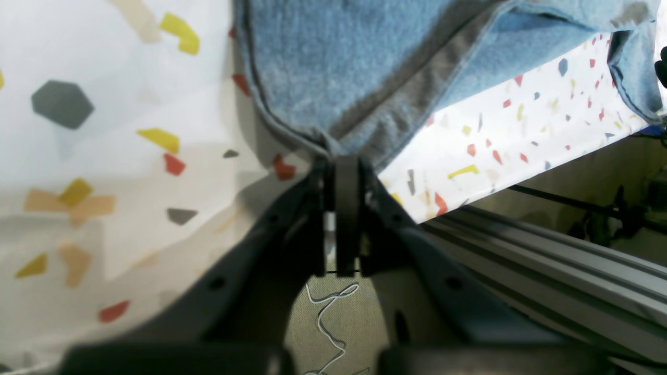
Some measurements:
### From point (210, 219), how far is point (91, 45)?
[A] 0.296 m
[B] 0.141 m
[C] 0.067 m
[D] 0.620 m
[C] 0.067 m

### At what distance from the camera does point (570, 72) appear?
[A] 0.237 m
[B] 0.166 m
[A] 0.237 m

### Find the distance between point (91, 45) and the camera.
[A] 0.125 m
[B] 0.084 m
[B] 0.084 m

### How far is it from point (477, 332) over to point (531, 77)?
[A] 0.091 m
[B] 0.225 m
[C] 0.143 m
[D] 0.354 m
[B] 0.225 m

### Is the distance from the camera to point (477, 332) smaller than the distance from the camera to point (32, 234)?
[A] Yes
[B] No
[A] Yes

### For this photo, is point (210, 219) or point (531, 77) closer to the camera?
[A] point (531, 77)
[B] point (210, 219)
[B] point (210, 219)

### How distant is point (320, 183) from point (32, 234)?
[A] 0.091 m
[B] 0.050 m
[A] 0.091 m

### the depth at point (320, 183)?
[A] 0.101 m
[B] 0.061 m
[A] 0.101 m

